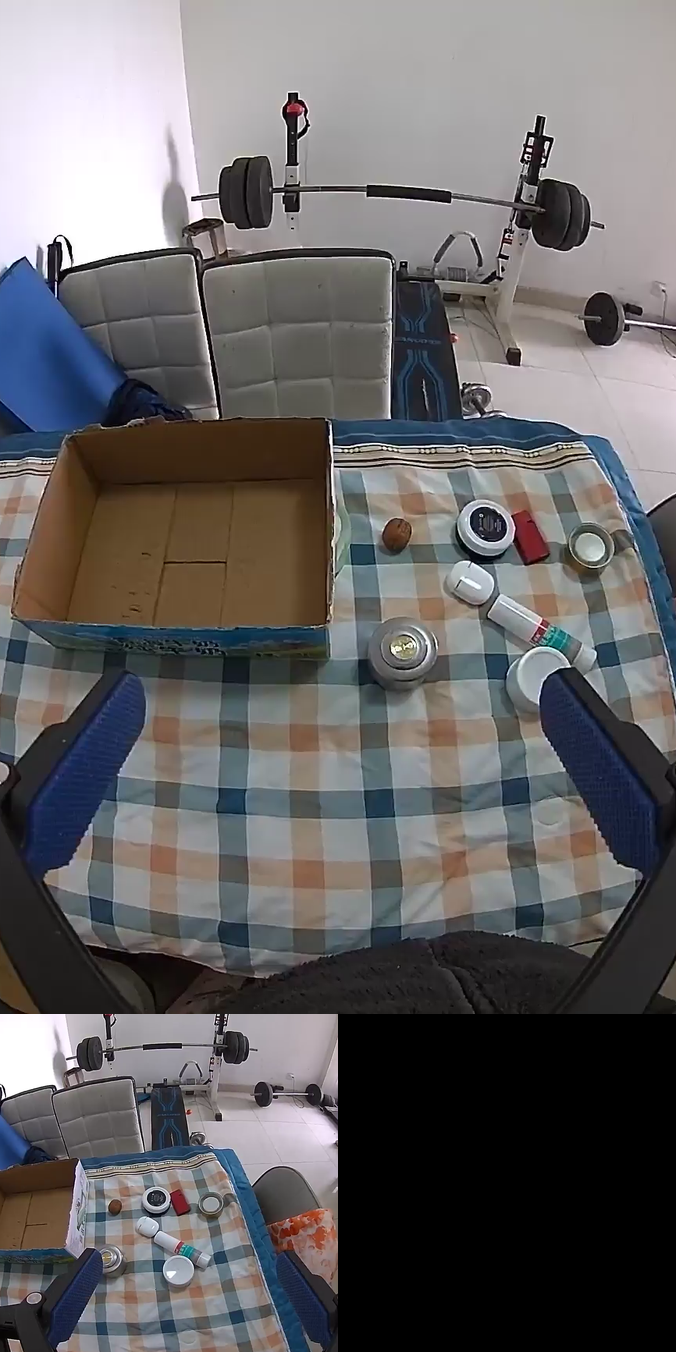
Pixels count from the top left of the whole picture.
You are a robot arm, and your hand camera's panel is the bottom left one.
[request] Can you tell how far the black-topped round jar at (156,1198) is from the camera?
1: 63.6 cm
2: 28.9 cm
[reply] 1
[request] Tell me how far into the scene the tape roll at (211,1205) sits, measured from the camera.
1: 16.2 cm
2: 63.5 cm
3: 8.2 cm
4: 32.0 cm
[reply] 2
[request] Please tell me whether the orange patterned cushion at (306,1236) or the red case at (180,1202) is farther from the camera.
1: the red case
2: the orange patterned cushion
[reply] 1
